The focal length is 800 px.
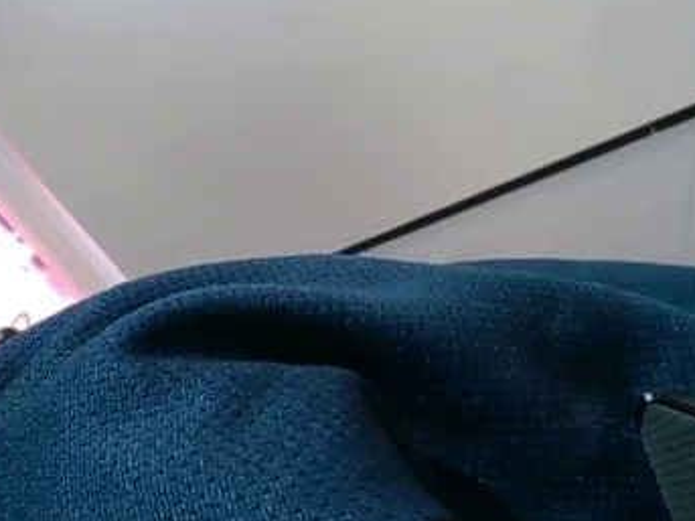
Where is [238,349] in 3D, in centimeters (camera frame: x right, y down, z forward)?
(-1.4, 1.2, 10.3)

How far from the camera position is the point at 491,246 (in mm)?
1863

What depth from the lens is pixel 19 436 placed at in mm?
94

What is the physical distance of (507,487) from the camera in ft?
0.355

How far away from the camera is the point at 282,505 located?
0.265 ft

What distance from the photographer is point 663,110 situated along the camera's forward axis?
1.783 m

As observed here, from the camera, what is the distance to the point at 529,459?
0.108m

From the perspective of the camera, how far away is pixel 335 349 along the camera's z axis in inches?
4.08

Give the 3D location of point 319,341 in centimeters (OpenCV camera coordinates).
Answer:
(-0.4, 1.1, 10.3)

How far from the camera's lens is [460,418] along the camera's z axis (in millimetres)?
106

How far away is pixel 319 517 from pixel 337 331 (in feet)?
0.095

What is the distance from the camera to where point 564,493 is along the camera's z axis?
11.0 centimetres

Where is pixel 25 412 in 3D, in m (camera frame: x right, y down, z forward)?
(-0.041, 0.019, 0.096)
